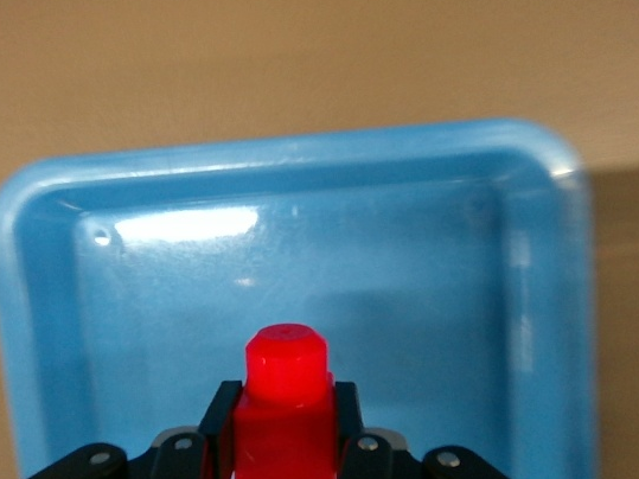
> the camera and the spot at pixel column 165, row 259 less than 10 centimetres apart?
No.
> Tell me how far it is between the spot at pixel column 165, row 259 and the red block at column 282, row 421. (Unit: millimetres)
Approx. 124 millimetres.
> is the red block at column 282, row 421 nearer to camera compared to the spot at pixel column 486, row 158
Yes.
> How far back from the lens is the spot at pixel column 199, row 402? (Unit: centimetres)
Approx. 23.5 centimetres.
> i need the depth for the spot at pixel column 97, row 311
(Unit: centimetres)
Approx. 23.2 centimetres.
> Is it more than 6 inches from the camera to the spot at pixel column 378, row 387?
Yes.
